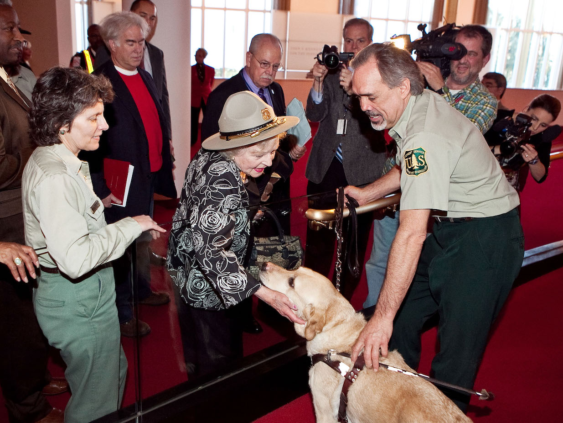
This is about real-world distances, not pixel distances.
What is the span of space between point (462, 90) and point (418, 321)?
1.64m

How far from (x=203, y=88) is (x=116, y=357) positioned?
922 centimetres

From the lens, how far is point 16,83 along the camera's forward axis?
118 inches

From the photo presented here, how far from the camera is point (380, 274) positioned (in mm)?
3175

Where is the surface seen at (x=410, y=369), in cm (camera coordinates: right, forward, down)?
(57, 199, 69)

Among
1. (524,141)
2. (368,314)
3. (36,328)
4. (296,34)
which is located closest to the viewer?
(36,328)

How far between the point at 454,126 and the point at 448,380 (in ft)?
3.99

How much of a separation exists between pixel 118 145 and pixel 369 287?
2.04m

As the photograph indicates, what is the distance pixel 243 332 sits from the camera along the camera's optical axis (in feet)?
7.93

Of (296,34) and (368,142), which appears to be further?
(296,34)

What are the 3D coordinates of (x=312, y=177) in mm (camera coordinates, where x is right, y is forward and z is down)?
(246, 3604, -269)

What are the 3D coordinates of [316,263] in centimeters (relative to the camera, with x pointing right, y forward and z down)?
(21, 276, 31)

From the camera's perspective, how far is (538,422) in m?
2.64

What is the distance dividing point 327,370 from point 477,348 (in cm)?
73

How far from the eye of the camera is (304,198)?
2.51 m

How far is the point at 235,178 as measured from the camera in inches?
73.6

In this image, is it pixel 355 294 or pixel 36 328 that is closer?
pixel 36 328

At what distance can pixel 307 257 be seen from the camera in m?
2.66

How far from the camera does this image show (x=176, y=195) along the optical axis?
3.80 metres

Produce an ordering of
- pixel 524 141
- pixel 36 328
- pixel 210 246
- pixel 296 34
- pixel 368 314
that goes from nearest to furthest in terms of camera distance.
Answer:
pixel 210 246
pixel 36 328
pixel 368 314
pixel 524 141
pixel 296 34

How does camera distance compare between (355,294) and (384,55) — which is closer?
(384,55)

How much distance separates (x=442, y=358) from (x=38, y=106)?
2.08m

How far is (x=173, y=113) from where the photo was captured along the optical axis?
586cm
